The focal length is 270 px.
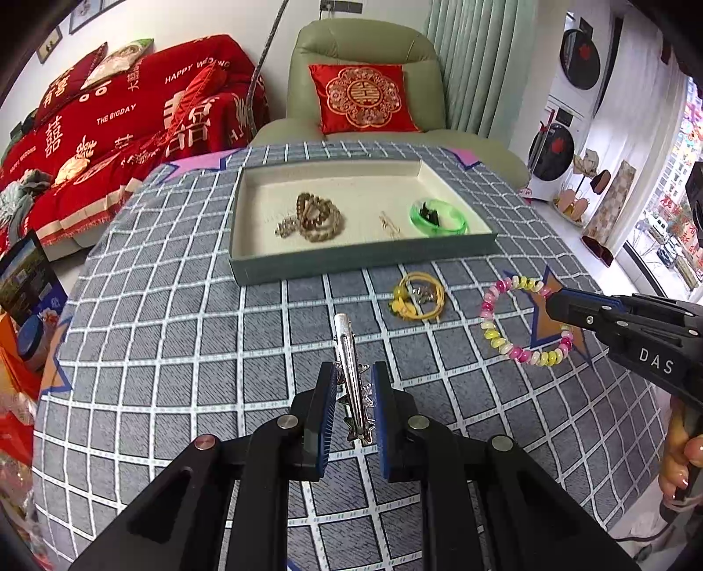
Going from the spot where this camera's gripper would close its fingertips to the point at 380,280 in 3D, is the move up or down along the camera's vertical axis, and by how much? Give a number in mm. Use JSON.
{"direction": "up", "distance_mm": 55}

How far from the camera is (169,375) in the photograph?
0.177m

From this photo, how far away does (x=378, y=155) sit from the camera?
1.549ft

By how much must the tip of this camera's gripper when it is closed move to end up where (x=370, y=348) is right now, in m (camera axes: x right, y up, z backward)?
(0.013, -0.003, -0.082)

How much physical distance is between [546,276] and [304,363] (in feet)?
1.050

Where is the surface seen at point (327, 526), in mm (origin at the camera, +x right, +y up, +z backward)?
(-17, -142, -126)

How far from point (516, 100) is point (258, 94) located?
1255 mm

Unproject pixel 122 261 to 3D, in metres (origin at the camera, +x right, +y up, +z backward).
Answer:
(-0.296, 0.050, -0.249)

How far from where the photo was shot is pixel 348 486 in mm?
145

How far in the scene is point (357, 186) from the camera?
373 mm

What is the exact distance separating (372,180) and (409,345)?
11.12 inches

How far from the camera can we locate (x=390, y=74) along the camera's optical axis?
2.831ft

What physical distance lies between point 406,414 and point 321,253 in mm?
178

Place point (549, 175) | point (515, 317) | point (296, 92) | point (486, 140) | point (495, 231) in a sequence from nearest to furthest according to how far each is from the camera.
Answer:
point (515, 317) < point (495, 231) < point (486, 140) < point (296, 92) < point (549, 175)

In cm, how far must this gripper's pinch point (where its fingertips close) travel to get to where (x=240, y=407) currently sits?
10.0

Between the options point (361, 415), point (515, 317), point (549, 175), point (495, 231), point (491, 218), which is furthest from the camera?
point (549, 175)

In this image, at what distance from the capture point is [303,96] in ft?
3.005

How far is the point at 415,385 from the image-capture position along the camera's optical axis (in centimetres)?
19.5

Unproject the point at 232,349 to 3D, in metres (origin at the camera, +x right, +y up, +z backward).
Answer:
(-0.097, -0.039, -0.199)

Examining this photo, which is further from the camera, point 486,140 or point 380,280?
point 486,140

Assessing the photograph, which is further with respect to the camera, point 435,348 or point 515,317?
point 515,317

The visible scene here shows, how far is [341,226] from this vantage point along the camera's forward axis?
12.01 inches

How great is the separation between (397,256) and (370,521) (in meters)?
0.230

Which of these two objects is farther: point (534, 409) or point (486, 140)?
point (486, 140)

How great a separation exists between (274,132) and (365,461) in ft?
2.802

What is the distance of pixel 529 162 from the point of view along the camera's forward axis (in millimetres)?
1190

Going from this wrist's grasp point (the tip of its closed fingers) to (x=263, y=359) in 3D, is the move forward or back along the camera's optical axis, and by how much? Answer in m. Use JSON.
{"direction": "forward", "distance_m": 0.067}
